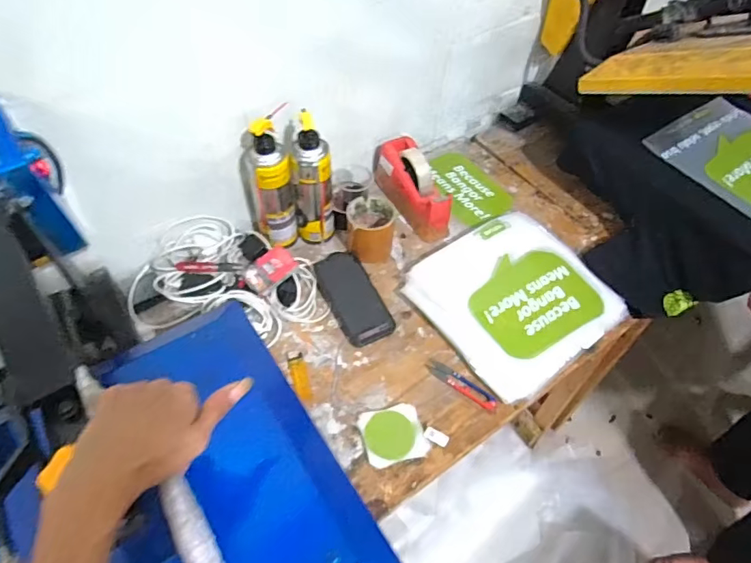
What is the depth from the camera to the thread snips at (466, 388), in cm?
76.9
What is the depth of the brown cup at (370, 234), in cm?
90.6
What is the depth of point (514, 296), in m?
0.824
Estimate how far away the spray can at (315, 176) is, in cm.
84.3
